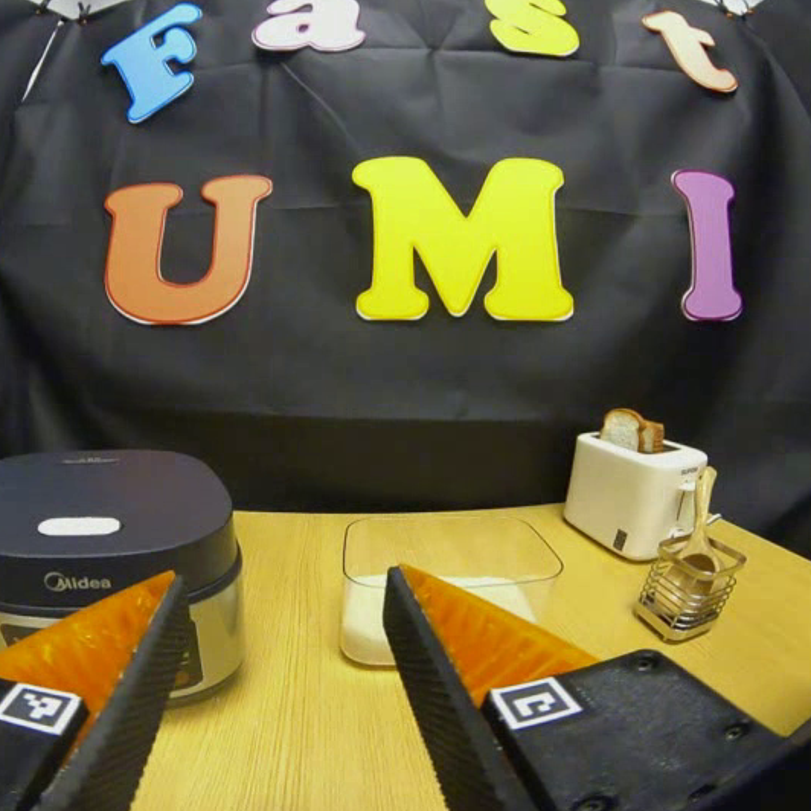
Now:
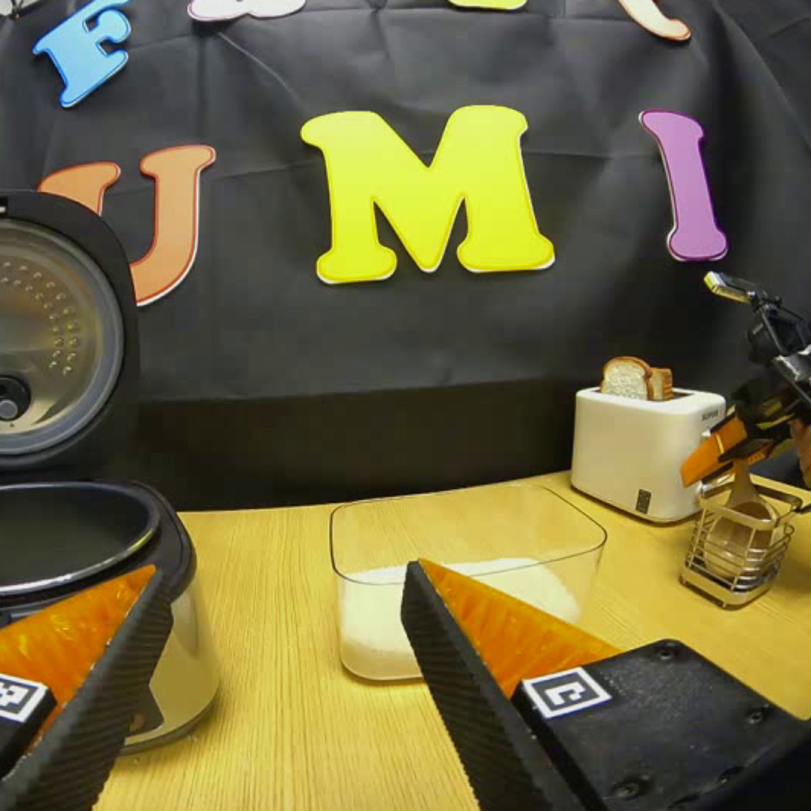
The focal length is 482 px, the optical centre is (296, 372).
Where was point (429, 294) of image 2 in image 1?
[454, 337]
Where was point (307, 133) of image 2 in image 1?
[357, 175]
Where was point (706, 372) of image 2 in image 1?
[706, 427]
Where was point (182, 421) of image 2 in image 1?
[223, 431]
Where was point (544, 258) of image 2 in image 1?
[564, 311]
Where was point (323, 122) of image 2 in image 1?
[374, 166]
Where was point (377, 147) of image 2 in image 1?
[421, 194]
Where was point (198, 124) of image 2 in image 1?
[258, 153]
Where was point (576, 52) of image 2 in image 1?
[620, 104]
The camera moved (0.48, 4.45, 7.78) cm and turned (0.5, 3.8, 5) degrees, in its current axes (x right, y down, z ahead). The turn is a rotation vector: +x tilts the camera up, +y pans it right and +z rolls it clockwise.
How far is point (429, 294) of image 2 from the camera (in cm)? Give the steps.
Same point in image 1: (454, 337)
Lens distortion: too large to triangulate
Depth by eye ≈ 61.2 cm
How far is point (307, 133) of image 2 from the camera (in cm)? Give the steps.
Same point in image 1: (357, 175)
Lens distortion: too large to triangulate
Depth by eye ≈ 61.5 cm
